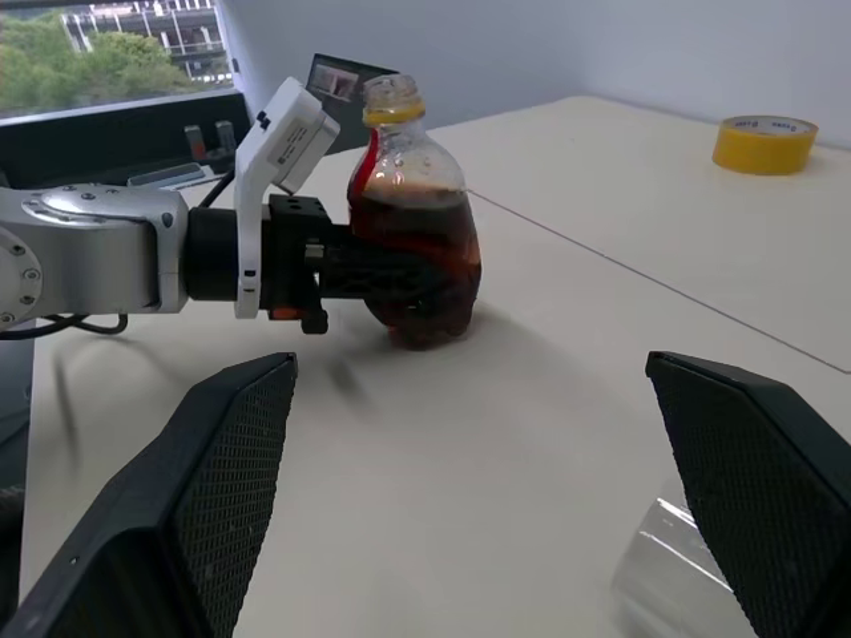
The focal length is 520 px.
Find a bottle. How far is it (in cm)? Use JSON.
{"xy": [408, 205], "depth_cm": 28.3}
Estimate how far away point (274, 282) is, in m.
0.278
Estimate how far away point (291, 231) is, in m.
0.270
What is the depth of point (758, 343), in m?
0.325
